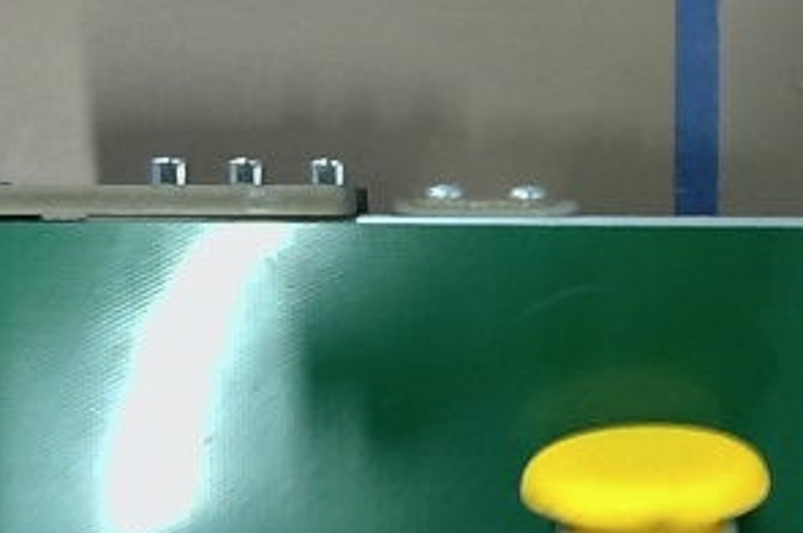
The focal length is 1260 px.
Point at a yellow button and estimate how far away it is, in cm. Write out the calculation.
Position in the image: (630, 488)
Edges: (521, 486), (768, 486)
Size in the image = 768 - 521 = 247 px
Actual size ~ 4.5 cm
Depth = focal length * actual size / size in the image = 1260 * 4.5 / 247 = 23.0 cm
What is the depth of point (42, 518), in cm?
23.4
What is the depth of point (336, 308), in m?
0.23
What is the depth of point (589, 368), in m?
0.23
